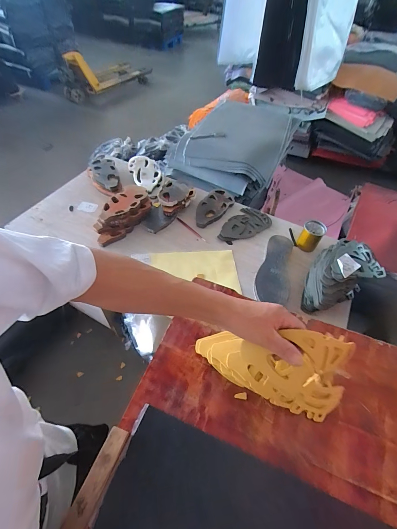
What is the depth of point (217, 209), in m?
1.02
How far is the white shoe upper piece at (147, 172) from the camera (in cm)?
112.5
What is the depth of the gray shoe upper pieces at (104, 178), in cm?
110.8
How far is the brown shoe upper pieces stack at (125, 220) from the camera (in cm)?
94.2
